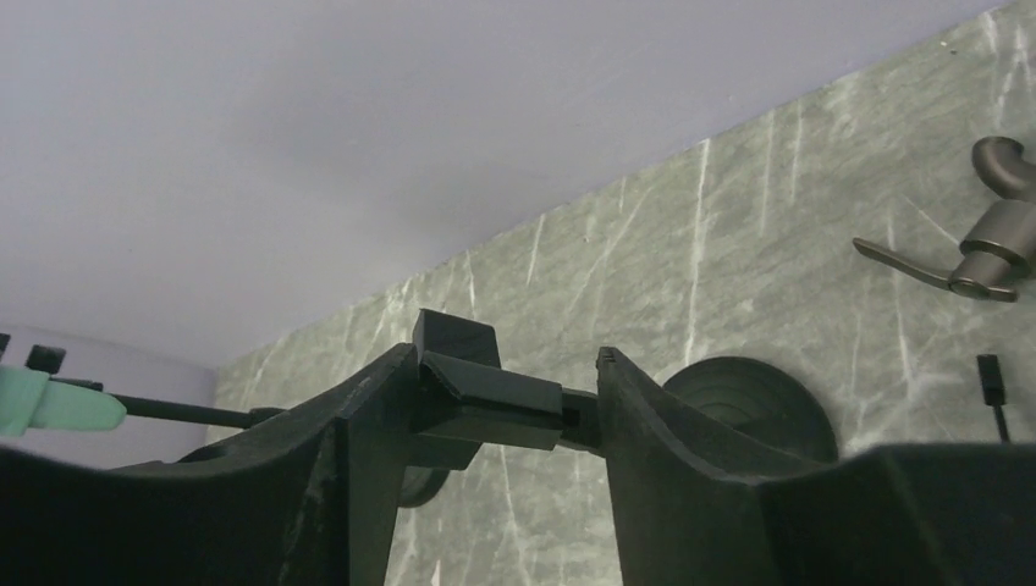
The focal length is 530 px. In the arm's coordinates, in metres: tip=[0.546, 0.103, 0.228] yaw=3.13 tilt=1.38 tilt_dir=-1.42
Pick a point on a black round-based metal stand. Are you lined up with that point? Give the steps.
Black round-based metal stand: at (739, 390)
Spot straight below the gripper: (507, 357)
Error right in the picture: about -0.001 m
Error up in the picture: about 0.032 m, after correcting for the viewing angle (in raw pixels, the point is below the landing spot)
Picture right, in the arm's axes = (cos(yaw), sin(yaw)) = (cos(3.13), sin(3.13)) = (-1.000, 0.012)
Picture up, in the arm's axes = (-sin(yaw), cos(yaw)) = (-0.012, -1.000)
Move = error right * picture right + error up * picture up = -0.001 * (-1.000, 0.012) + 0.032 * (-0.012, -1.000) = (0.001, -0.032) m
Goal = tip + move = (0.546, 0.103) + (0.001, -0.032) = (0.547, 0.071) m
Distance to move = sqrt(0.001^2 + (-0.032)^2) = 0.032 m
Lined up (within 0.02 m)? 0.032 >= 0.02, so no
